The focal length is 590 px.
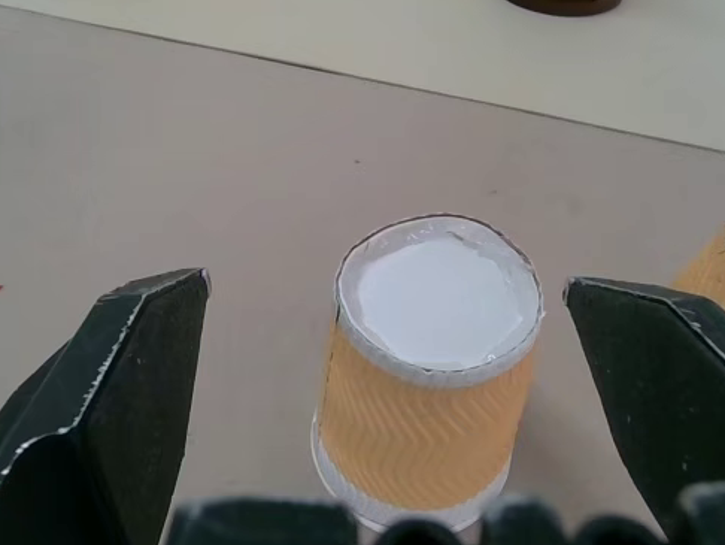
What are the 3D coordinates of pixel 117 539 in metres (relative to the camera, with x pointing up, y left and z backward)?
(-0.029, 0.027, -0.064)

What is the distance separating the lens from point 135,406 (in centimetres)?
6.8

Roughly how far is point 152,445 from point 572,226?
0.25m

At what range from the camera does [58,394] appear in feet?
0.20

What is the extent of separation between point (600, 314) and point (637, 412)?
0.056 ft

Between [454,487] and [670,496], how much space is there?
0.338ft

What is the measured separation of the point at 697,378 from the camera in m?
0.07

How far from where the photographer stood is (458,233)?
168mm

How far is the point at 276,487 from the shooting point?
19.7cm

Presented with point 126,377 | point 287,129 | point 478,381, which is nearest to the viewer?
point 126,377

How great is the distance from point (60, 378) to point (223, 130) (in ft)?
0.95

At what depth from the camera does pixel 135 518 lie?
66mm

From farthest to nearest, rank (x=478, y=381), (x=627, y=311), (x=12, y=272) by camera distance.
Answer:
(x=12, y=272)
(x=478, y=381)
(x=627, y=311)

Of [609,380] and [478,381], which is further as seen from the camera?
[478,381]

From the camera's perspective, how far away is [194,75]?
37.1 centimetres

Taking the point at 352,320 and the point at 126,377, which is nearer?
the point at 126,377

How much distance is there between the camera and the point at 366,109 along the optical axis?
352 mm

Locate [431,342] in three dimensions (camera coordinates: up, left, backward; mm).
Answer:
(-17, -17, -144)

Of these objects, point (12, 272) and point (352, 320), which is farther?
point (12, 272)

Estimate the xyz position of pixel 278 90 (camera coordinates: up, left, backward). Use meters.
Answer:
(0.113, 0.052, -0.364)

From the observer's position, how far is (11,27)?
1.330 feet

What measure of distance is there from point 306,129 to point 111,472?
0.29 meters

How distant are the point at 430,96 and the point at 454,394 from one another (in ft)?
0.85
